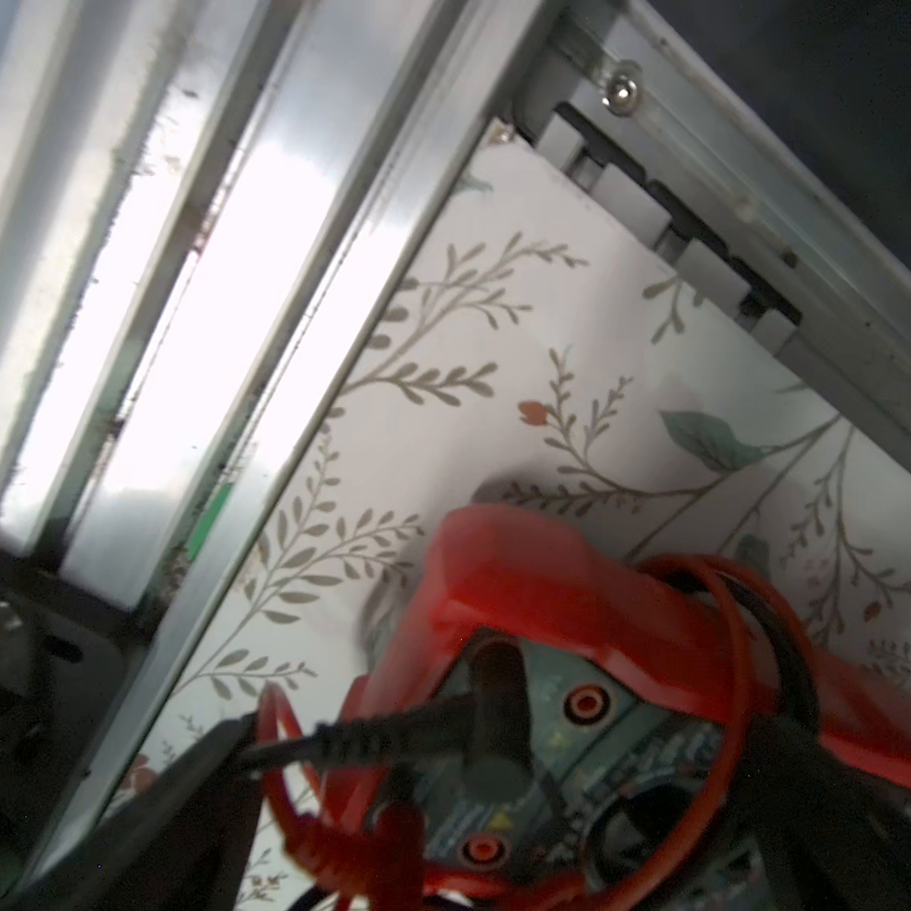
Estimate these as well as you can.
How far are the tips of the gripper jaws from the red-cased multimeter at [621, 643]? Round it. Approximately 3 centimeters.
